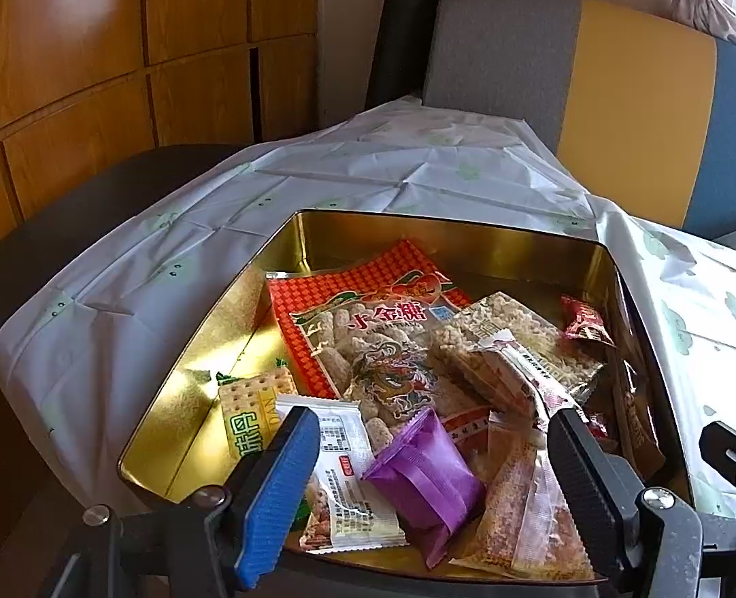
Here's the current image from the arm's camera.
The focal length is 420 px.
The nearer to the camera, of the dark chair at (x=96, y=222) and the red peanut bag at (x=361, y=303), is the red peanut bag.
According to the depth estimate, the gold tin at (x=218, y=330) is 26.7 centimetres from the camera.
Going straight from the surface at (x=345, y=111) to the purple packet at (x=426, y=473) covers 147.5 centimetres.
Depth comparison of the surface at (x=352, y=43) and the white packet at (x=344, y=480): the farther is the surface at (x=352, y=43).
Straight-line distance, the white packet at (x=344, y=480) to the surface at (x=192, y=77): 104.1 centimetres.
